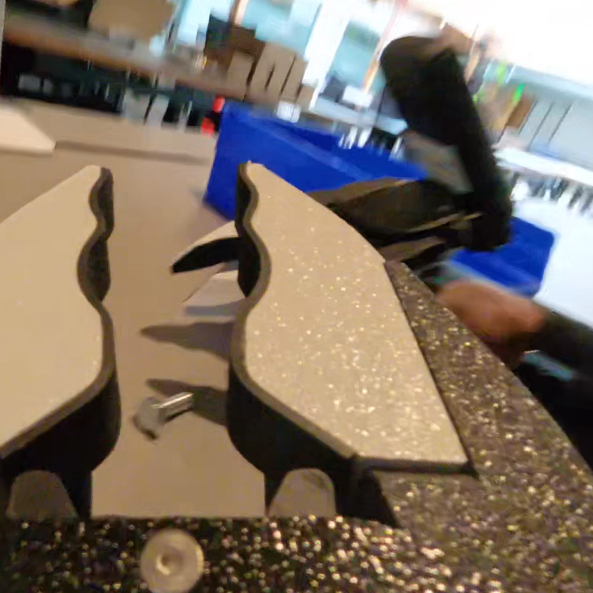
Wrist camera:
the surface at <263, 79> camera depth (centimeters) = 280.4
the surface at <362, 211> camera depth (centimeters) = 28.6
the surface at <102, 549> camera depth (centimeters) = 5.2
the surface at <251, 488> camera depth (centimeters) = 23.8
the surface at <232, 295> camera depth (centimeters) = 24.7
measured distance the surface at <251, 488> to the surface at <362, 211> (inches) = 5.8
